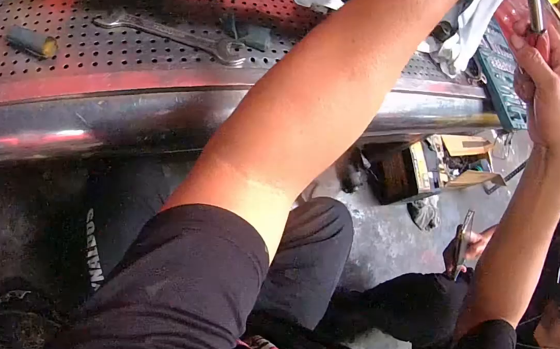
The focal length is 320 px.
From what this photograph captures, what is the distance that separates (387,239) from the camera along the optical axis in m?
1.153

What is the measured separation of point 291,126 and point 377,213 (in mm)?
1050

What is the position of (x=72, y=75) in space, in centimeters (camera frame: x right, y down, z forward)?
(-20.8, -10.1, 26.2)

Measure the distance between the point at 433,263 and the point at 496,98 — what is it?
0.844 metres

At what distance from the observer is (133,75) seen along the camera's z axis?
28.8 centimetres

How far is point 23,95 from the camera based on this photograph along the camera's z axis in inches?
9.19

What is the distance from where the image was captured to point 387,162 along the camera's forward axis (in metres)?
1.085

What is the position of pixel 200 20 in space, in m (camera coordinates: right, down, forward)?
(-0.093, -0.192, 0.352)

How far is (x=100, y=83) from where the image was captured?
10.65 inches

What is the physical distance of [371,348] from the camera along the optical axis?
38.75 inches

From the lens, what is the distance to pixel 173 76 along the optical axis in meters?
0.304

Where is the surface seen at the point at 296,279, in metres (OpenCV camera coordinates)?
(0.036, 0.192, 0.564)

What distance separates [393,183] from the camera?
1.115m

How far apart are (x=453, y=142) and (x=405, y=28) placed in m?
1.244

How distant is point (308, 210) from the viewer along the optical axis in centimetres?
63.0

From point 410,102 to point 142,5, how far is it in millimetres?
408
